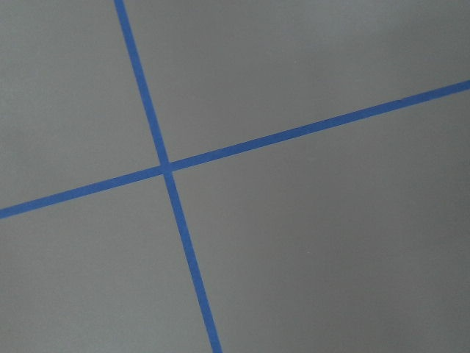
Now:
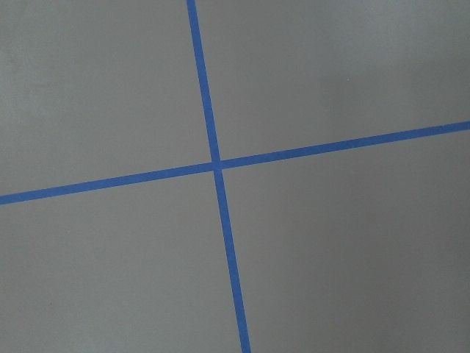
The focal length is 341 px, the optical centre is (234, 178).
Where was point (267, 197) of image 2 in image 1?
[223, 195]
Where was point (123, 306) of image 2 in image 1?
[85, 326]
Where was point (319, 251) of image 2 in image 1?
[283, 245]
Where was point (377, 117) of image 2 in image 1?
[330, 98]
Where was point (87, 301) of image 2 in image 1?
[47, 325]
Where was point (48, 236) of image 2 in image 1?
out of view
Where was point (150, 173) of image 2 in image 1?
[96, 185]
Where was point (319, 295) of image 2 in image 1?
[288, 290]
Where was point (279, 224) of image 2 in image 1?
[238, 222]
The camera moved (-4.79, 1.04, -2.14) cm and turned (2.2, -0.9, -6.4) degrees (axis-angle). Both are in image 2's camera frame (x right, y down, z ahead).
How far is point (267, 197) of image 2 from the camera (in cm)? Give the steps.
Same point in image 1: (223, 195)
Lens distortion: small
Corrected for the turn = (223, 195) rotated by (-2.2, 0.9, 6.4) degrees = (226, 207)
Parallax in x = 226 - 267 = -41 px
Pixels from centre = 226 - 234 = -8 px
Depth = (focal length * move right - pixels from centre * move ahead) / parallax = (341 * (-4.79) - (-8) * (-2.14)) / (-41) = (-1633.39 - 17.12) / (-41) = -1650.51 / (-41) = 40.3 cm
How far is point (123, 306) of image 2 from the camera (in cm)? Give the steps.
Same point in image 1: (85, 326)
Lens distortion: small
Corrected for the turn = (85, 326) rotated by (-2.2, 0.9, 6.4) degrees = (73, 323)
Parallax in x = 73 - 123 = -50 px
Pixels from centre = 73 - 234 = -161 px
Depth = (focal length * move right - pixels from centre * move ahead) / parallax = (341 * (-4.79) - (-161) * (-2.14)) / (-50) = (-1633.39 - 344.54) / (-50) = -1977.93 / (-50) = 39.6 cm
